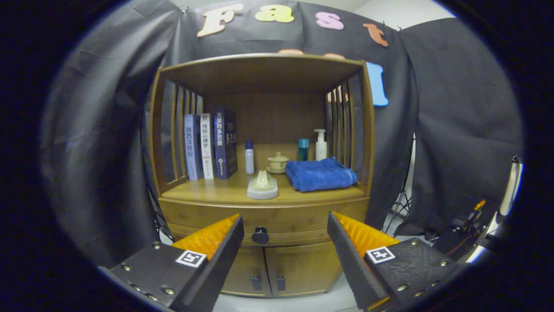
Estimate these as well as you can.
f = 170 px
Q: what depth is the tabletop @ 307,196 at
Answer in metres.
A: 0.378
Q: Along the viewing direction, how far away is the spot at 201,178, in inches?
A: 21.1
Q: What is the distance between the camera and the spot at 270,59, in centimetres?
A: 34.0
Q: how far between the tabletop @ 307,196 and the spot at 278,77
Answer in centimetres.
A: 41.1
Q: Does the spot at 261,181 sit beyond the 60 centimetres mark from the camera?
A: Nope.
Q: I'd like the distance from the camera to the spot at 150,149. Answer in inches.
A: 13.0
